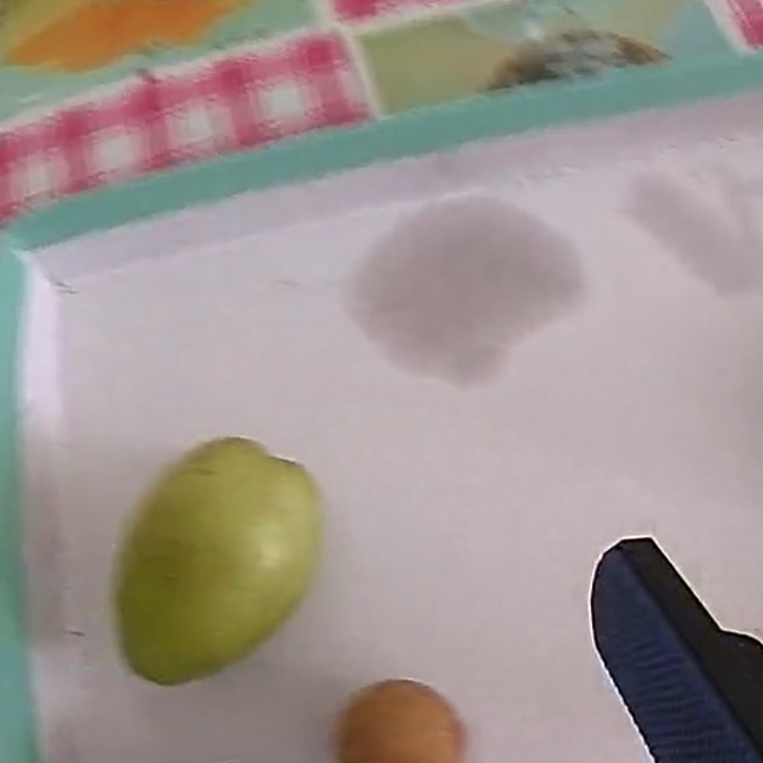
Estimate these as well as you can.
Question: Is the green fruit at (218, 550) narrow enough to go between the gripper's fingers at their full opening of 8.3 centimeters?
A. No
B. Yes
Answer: B

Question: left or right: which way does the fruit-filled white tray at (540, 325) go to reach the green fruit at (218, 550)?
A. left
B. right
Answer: A

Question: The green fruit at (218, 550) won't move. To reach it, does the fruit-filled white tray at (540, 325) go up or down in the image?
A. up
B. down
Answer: B

